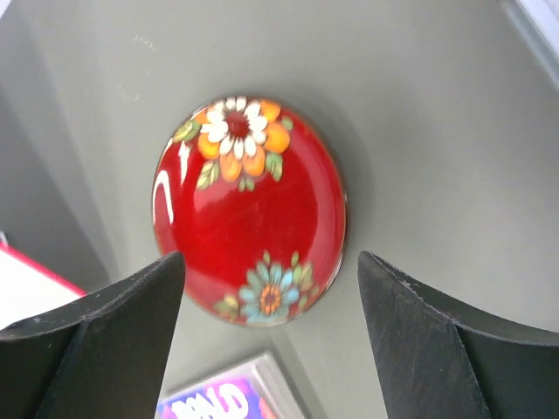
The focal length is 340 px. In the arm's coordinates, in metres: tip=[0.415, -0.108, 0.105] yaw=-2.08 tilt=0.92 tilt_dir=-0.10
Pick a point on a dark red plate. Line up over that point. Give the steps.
Dark red plate: at (249, 195)
Spot straight below the gripper: (325, 240)
Error right in the picture ≈ -0.055 m
Error up in the picture ≈ 0.027 m
Picture right, in the arm's axes = (cos(yaw), sin(yaw)) = (cos(-2.08), sin(-2.08)) = (-0.487, -0.873)
Picture up, in the arm's axes = (-sin(yaw), cos(yaw)) = (0.873, -0.487)
Move = error right × picture right + error up × picture up = -0.055 × (-0.487, -0.873) + 0.027 × (0.873, -0.487) = (0.050, 0.035) m
New position = tip + move = (0.415, -0.108) + (0.050, 0.035) = (0.465, -0.073) m
Distance to move = √(0.050² + 0.035²) = 0.061 m
Lined up already (within 0.02 m)? 0.061 ≥ 0.02, so no
